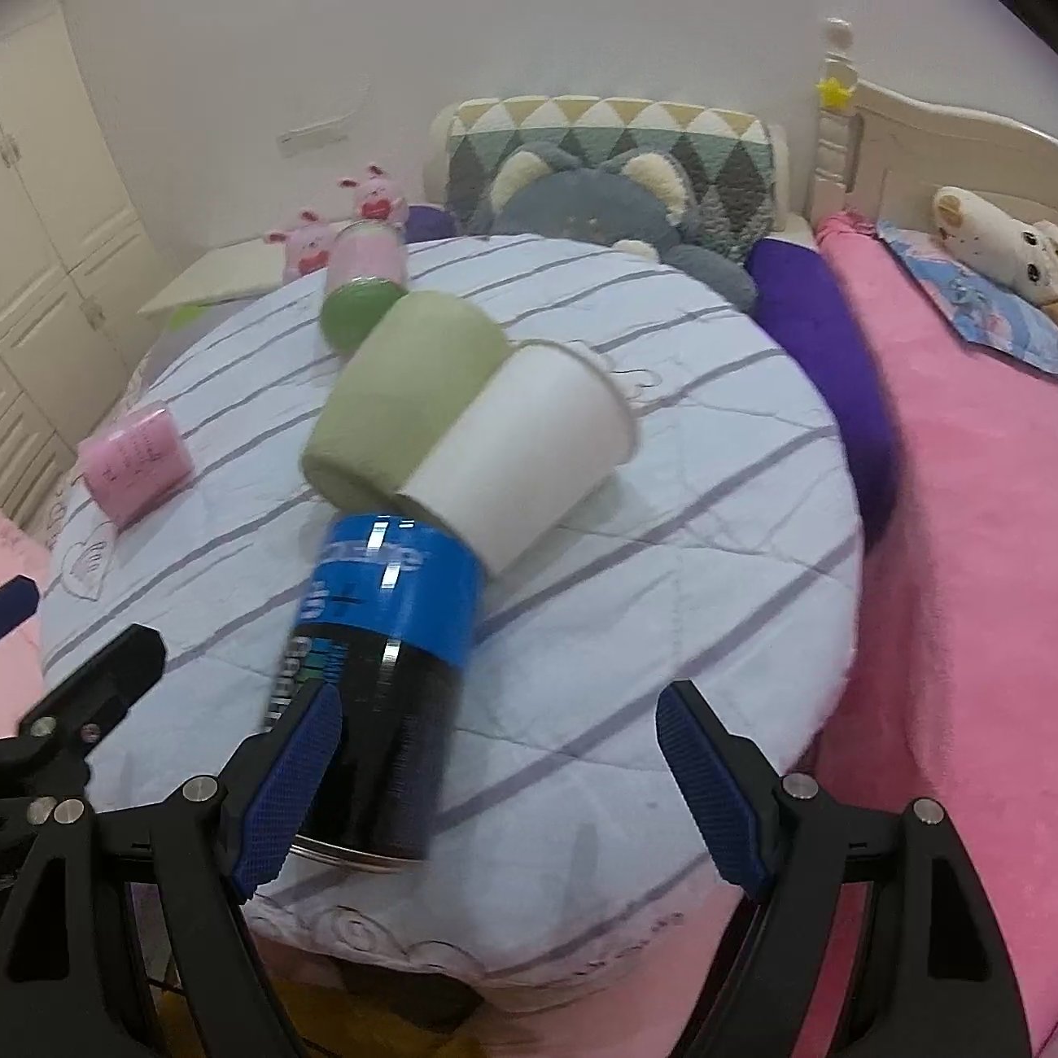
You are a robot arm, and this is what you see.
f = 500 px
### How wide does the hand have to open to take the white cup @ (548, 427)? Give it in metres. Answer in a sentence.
Edge to edge, the white cup @ (548, 427) spans 0.058 metres.

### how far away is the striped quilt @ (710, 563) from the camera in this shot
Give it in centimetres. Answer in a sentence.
The striped quilt @ (710, 563) sits 20.3 centimetres from the camera.

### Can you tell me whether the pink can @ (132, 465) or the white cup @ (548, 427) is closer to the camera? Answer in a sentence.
Checking the pink can @ (132, 465) against the white cup @ (548, 427), the one with less depth is the white cup.

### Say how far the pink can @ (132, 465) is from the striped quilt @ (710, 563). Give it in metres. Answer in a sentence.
A string stretched from the pink can @ (132, 465) to the striped quilt @ (710, 563) would measure 0.322 metres.

